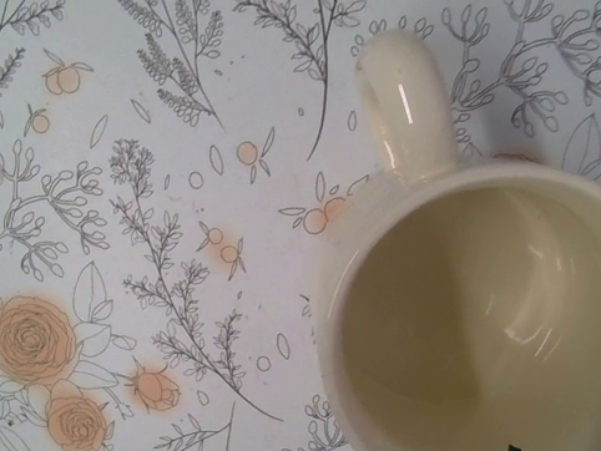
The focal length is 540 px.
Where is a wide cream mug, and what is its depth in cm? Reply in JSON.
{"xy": [500, 333], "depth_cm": 21.6}
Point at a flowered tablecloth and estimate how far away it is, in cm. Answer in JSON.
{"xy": [33, 183], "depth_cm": 21.2}
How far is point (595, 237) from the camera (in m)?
0.153
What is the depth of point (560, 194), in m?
0.133
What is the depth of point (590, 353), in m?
0.172
